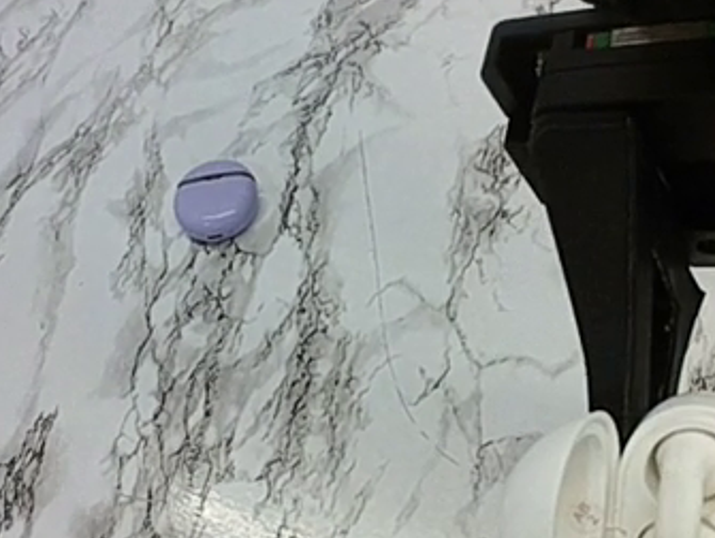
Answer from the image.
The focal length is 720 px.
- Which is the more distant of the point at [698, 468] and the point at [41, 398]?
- The point at [41, 398].
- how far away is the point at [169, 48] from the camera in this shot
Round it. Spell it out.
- Fifty-one centimetres.
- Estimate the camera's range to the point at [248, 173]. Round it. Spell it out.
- Forty-one centimetres.
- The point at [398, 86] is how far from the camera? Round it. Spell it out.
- Forty-six centimetres.
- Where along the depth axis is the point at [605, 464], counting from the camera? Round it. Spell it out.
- Ten centimetres.
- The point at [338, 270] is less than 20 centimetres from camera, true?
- No.
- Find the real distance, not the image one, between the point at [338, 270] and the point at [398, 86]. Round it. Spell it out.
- Fourteen centimetres.
